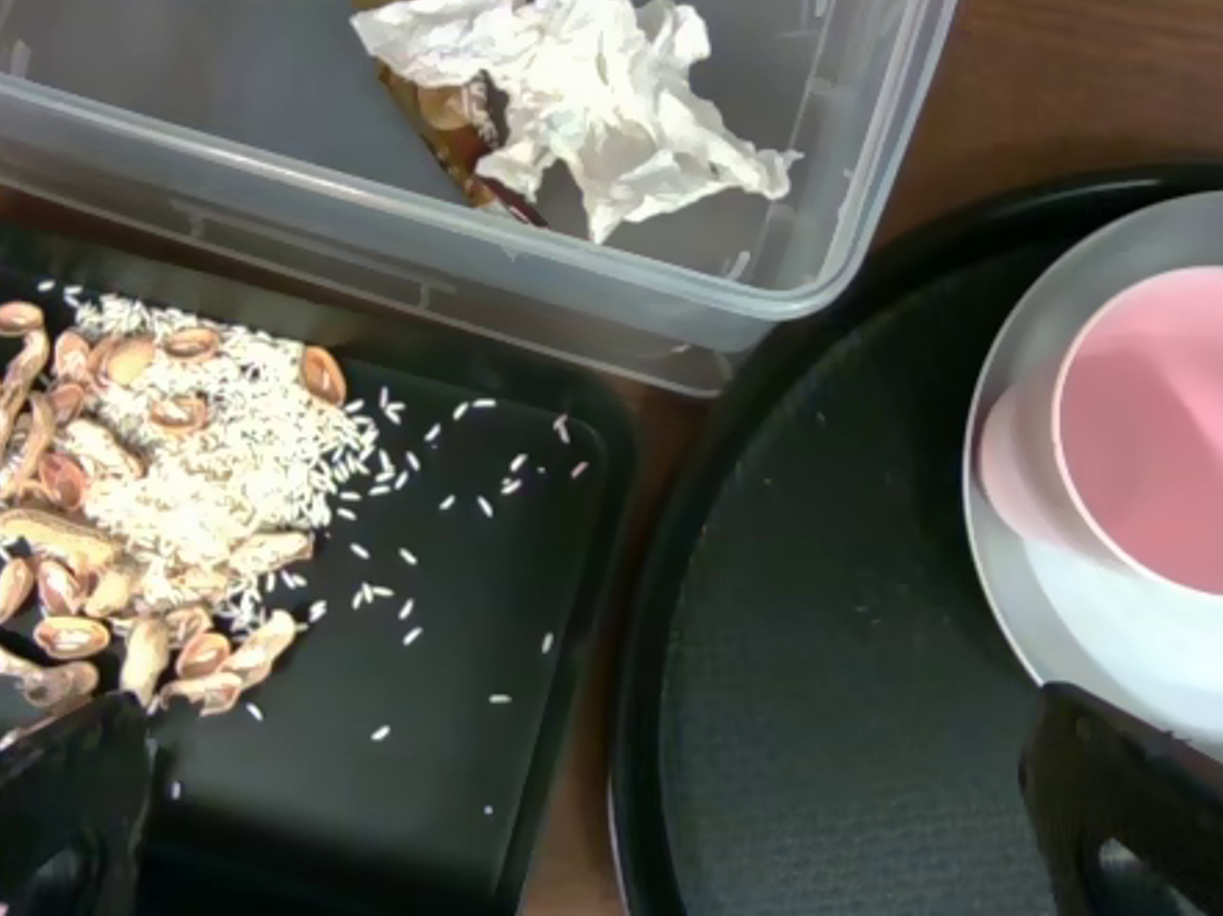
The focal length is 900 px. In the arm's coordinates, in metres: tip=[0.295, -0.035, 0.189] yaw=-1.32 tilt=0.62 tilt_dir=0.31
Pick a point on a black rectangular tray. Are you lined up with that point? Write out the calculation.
Black rectangular tray: at (327, 820)
Spot straight below the gripper: (618, 630)
Offset right in the picture ≈ -0.091 m
Offset up in the picture ≈ -0.060 m
Picture right, in the arm's axes = (cos(yaw), sin(yaw)) = (cos(-1.32), sin(-1.32)) = (0.248, -0.969)
Picture up, in the arm's axes = (-sin(yaw), cos(yaw)) = (0.969, 0.248)
Move = offset right · picture right + offset up · picture up = -0.091 · (0.248, -0.969) + (-0.060) · (0.969, 0.248) = (-0.081, 0.073) m
New position = tip + move = (0.295, -0.035) + (-0.081, 0.073) = (0.214, 0.038) m
Distance to move = √((-0.081)² + 0.073²) = 0.109 m
Lined up (within 0.02 m)? 0.109 ≥ 0.02, so no
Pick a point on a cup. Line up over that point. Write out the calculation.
Cup: at (1193, 455)
Spot straight below the gripper: (618, 630)
Offset right in the picture ≈ 0.159 m
Offset up in the picture ≈ 0.050 m
Picture right, in the arm's axes = (cos(yaw), sin(yaw)) = (cos(-1.32), sin(-1.32)) = (0.248, -0.969)
Picture up, in the arm's axes = (-sin(yaw), cos(yaw)) = (0.969, 0.248)
Move = offset right · picture right + offset up · picture up = 0.159 · (0.248, -0.969) + 0.050 · (0.969, 0.248) = (0.088, -0.142) m
New position = tip + move = (0.295, -0.035) + (0.088, -0.142) = (0.383, -0.177) m
Distance to move = √(0.088² + (-0.142)²) = 0.167 m
Already lined up (within 0.02 m)? 0.167 ≥ 0.02, so no
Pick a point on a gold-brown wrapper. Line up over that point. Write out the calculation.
Gold-brown wrapper: at (444, 117)
Spot straight below the gripper: (618, 630)
Offset right in the picture ≈ -0.055 m
Offset up in the picture ≈ 0.160 m
Picture right, in the arm's axes = (cos(yaw), sin(yaw)) = (cos(-1.32), sin(-1.32)) = (0.248, -0.969)
Picture up, in the arm's axes = (-sin(yaw), cos(yaw)) = (0.969, 0.248)
Move = offset right · picture right + offset up · picture up = -0.055 · (0.248, -0.969) + 0.160 · (0.969, 0.248) = (0.141, 0.093) m
New position = tip + move = (0.295, -0.035) + (0.141, 0.093) = (0.436, 0.058) m
Distance to move = √(0.141² + 0.093²) = 0.169 m
Already lined up (within 0.02 m)? 0.169 ≥ 0.02, so no
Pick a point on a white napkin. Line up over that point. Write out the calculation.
White napkin: at (585, 56)
Spot straight below the gripper: (618, 630)
Offset right in the picture ≈ -0.009 m
Offset up in the picture ≈ 0.170 m
Picture right, in the arm's axes = (cos(yaw), sin(yaw)) = (cos(-1.32), sin(-1.32)) = (0.248, -0.969)
Picture up, in the arm's axes = (-sin(yaw), cos(yaw)) = (0.969, 0.248)
Move = offset right · picture right + offset up · picture up = -0.009 · (0.248, -0.969) + 0.170 · (0.969, 0.248) = (0.162, 0.051) m
New position = tip + move = (0.295, -0.035) + (0.162, 0.051) = (0.457, 0.016) m
Distance to move = √(0.162² + 0.051²) = 0.170 m
Already lined up (within 0.02 m)? 0.170 ≥ 0.02, so no
